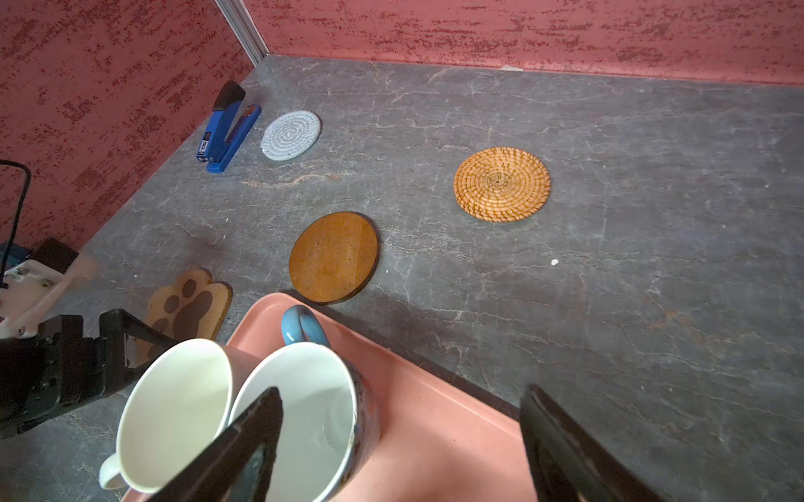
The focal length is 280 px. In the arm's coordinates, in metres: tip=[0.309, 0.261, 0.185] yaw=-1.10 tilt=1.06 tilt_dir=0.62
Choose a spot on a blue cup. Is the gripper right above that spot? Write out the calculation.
Blue cup: at (305, 413)
Going straight down, the gripper lands at: (445, 423)
Error right in the picture ≈ -0.115 m
Error up in the picture ≈ 0.008 m
Picture right, in the arm's axes = (cos(yaw), sin(yaw)) = (cos(-1.10), sin(-1.10)) = (0.454, -0.891)
Picture up, in the arm's axes = (-sin(yaw), cos(yaw)) = (0.891, 0.454)
Move = error right * picture right + error up * picture up = -0.115 * (0.454, -0.891) + 0.008 * (0.891, 0.454) = (-0.045, 0.106) m
New position = tip + move = (0.309, 0.261) + (-0.045, 0.106) = (0.264, 0.367) m
Distance to move = sqrt((-0.045)^2 + 0.106^2) = 0.115 m
Lined up (within 0.02 m)? 0.115 >= 0.02, so no
